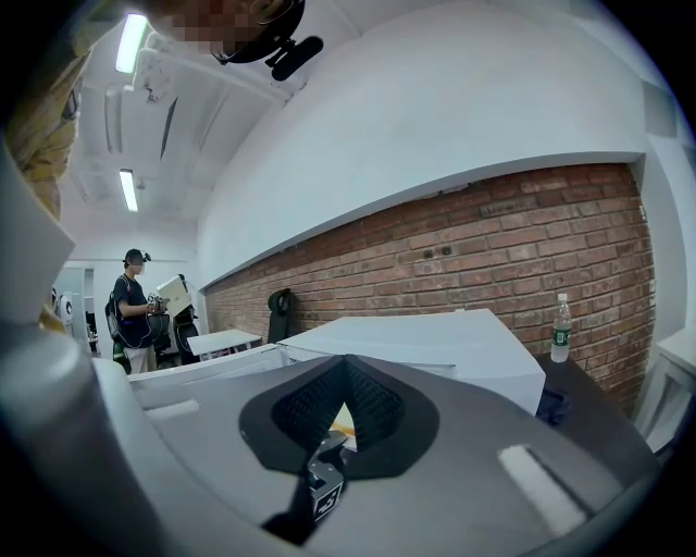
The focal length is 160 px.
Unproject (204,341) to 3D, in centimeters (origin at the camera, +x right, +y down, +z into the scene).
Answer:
(-140.0, 66.0, 124.3)

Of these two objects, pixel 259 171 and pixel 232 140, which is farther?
pixel 232 140

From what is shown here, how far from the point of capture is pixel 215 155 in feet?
5.350

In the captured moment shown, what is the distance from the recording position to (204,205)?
8.756 ft

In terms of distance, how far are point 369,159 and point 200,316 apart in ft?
14.557

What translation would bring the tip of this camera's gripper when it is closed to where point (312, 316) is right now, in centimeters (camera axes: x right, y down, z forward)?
(-20.7, 20.8, 88.2)

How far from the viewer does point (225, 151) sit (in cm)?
164.2

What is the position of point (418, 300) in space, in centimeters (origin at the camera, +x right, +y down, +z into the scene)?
(29.3, 11.0, 63.6)

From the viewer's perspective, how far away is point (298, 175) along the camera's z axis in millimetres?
855

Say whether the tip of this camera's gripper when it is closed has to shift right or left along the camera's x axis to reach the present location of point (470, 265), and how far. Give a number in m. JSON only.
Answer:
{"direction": "right", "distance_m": 0.463}

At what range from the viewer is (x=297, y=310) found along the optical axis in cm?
107.7

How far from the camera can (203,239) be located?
252.7 cm

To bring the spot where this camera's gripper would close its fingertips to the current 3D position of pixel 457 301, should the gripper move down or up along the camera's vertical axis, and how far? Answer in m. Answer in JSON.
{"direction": "down", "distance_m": 0.052}

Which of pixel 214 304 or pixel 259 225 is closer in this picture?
pixel 259 225

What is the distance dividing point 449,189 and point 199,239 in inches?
173.13

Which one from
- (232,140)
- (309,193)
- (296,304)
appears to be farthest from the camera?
(232,140)

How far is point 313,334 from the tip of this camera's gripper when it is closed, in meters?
0.316

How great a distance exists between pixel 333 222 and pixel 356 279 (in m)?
0.296

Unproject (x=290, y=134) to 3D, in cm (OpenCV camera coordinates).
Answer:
(-40.2, -100.4, 92.6)

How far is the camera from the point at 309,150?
2.640ft

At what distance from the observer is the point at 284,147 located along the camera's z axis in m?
0.961

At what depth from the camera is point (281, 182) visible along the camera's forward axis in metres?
0.959

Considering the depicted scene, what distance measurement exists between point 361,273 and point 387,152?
542 mm

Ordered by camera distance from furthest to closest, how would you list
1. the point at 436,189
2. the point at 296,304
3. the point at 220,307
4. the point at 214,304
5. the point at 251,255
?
the point at 214,304 > the point at 220,307 > the point at 251,255 > the point at 296,304 > the point at 436,189

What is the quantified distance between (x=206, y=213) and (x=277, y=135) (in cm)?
271.4

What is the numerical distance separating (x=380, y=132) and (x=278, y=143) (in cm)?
90.3

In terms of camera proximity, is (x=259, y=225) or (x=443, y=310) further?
(x=259, y=225)
